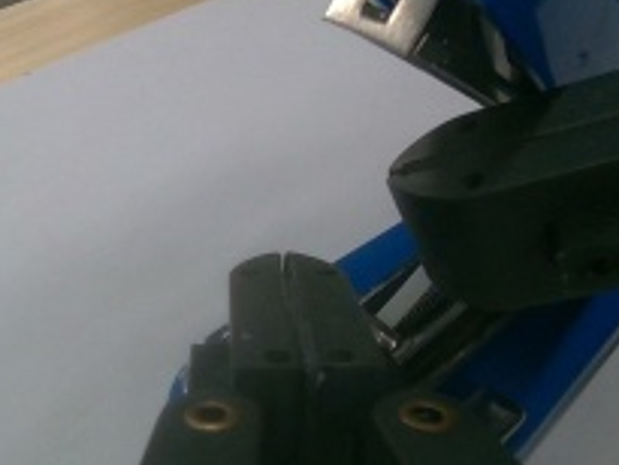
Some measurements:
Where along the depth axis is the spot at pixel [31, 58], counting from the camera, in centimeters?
Approximately 28.1 cm.

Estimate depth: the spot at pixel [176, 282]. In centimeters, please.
Around 16.1 cm.

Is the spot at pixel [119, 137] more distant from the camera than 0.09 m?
Yep

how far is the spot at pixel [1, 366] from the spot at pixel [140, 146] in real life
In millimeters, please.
Roughly 86 mm in a straight line.

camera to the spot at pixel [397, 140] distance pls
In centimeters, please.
Depth: 21.2 cm.

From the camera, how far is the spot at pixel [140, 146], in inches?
Roughly 7.9 in from the viewpoint.

